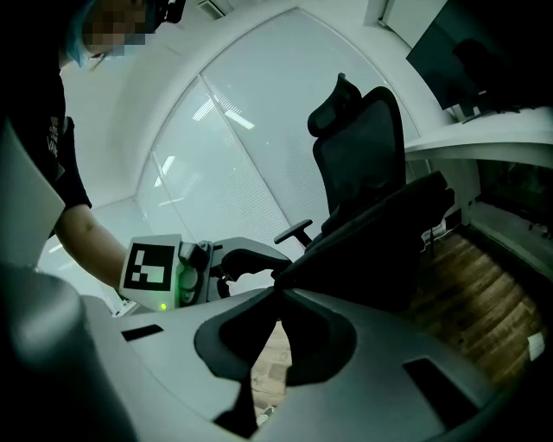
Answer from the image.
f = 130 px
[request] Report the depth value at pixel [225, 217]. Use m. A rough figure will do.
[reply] 1.20 m
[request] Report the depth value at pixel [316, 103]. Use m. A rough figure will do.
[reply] 0.69 m
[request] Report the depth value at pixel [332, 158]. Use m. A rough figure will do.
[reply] 0.60 m
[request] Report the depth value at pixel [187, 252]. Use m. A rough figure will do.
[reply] 0.13 m
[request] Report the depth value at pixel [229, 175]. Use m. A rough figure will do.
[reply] 1.05 m
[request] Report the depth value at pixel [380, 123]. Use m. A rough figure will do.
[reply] 0.31 m
